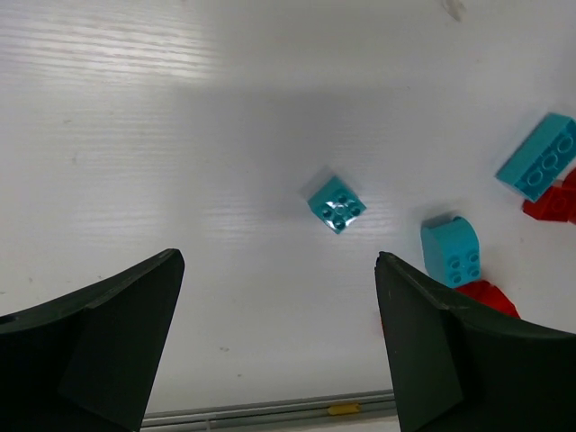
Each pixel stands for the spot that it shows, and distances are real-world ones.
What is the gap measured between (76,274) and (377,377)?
322 millimetres

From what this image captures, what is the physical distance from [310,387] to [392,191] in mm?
234

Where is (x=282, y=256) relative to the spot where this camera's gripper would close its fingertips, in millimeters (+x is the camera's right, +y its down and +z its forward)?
(1, 15, 154)

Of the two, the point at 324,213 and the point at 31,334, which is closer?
the point at 31,334

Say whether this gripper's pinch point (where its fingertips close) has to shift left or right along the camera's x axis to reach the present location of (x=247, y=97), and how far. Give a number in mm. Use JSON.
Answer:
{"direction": "left", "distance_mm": 21}

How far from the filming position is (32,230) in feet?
0.85

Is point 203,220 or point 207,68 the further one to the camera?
point 203,220

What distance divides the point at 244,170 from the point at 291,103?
2.34 inches

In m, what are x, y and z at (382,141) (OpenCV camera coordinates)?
(0.072, -0.060, 0.272)

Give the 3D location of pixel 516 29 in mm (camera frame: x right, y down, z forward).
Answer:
(163, -136, 250)

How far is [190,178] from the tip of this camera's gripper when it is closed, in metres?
0.14

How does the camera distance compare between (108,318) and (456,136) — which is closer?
(108,318)

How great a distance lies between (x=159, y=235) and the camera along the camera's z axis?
0.28 meters

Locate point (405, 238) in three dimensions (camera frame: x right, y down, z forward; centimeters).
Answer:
(10.5, 1.8, 31.6)

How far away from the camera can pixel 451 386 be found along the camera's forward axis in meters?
0.07

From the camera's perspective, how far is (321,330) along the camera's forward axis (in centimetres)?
34.9

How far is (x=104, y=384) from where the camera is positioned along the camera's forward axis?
9.2cm

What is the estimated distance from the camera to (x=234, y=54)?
230 mm

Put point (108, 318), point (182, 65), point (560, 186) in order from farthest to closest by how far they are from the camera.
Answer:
point (560, 186) > point (182, 65) > point (108, 318)

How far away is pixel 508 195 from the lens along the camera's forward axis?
313 millimetres

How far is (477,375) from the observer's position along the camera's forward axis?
6.4 cm

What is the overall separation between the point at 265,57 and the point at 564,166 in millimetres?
252

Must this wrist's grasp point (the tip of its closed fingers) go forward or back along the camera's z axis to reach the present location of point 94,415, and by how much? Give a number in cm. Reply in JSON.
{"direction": "back", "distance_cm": 6.1}

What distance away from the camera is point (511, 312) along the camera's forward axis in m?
0.30

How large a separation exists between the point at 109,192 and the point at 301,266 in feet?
0.54

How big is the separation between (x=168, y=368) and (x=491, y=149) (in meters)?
0.35

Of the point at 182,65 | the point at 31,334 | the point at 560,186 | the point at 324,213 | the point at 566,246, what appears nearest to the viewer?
the point at 31,334
